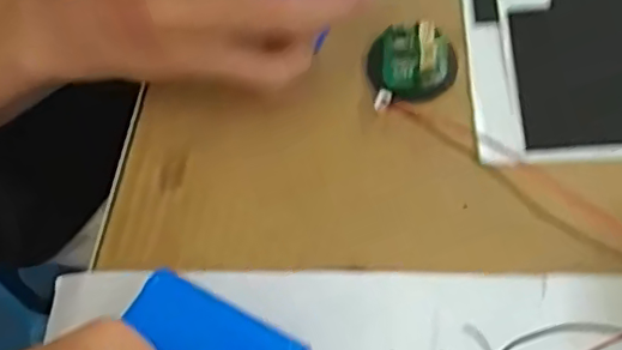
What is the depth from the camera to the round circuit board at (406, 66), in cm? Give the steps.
Edge pixels: (365, 61), (457, 61)
True size across the view ≈ 4.0 cm
Apparent size = 457 − 365 = 92 px
Focal length ≈ 680 px
Distance = focal length × true size ÷ apparent size = 680 × 4.0 ÷ 92 = 29.6 cm
